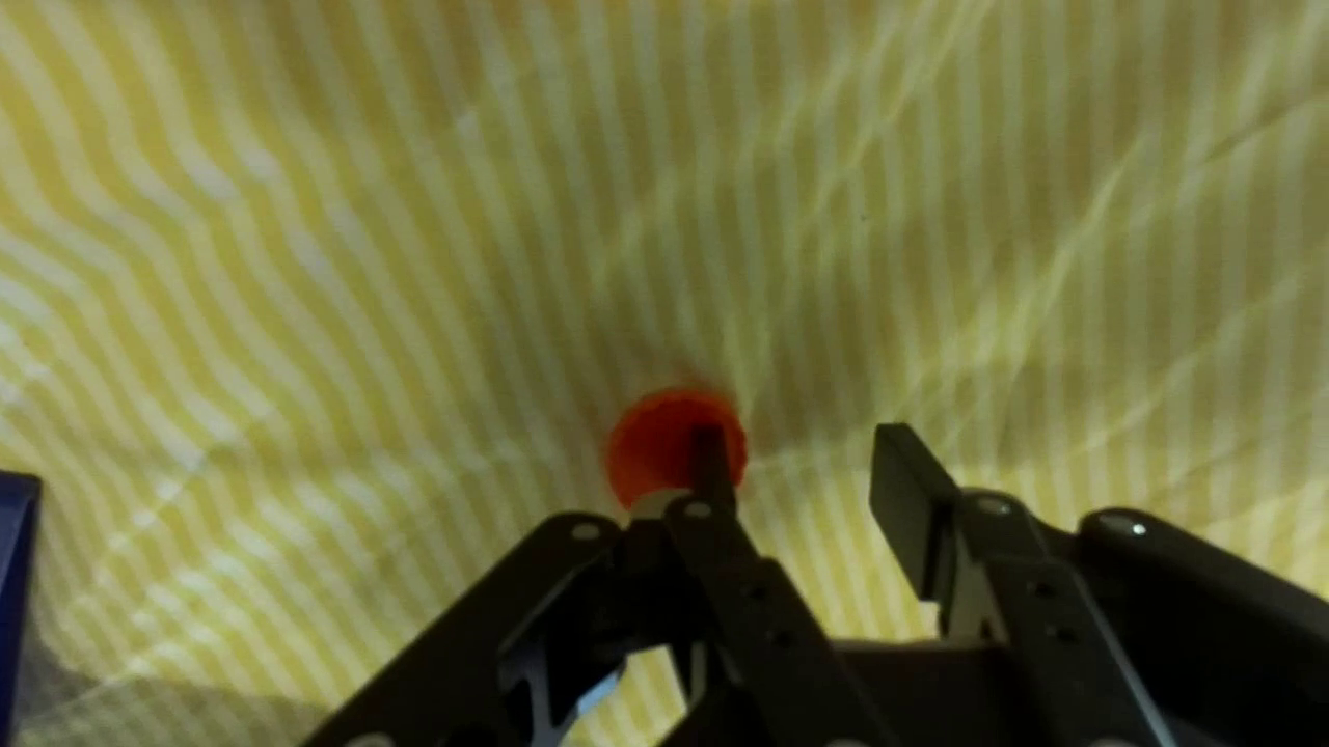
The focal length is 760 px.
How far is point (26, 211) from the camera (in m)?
0.121
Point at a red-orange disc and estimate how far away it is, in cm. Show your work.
Location: (647, 445)
Edge pixels: (605, 459), (741, 428)
Size in pixels = sqrt((741 - 605)^2 + (459 - 428)^2) = 139 px
Actual size ≈ 3.0 cm
Distance from the camera = focal length * actual size / size in pixels = 760 * 3.0 / 139 = 16.4 cm
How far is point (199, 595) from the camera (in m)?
0.163
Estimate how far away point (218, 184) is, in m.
0.126
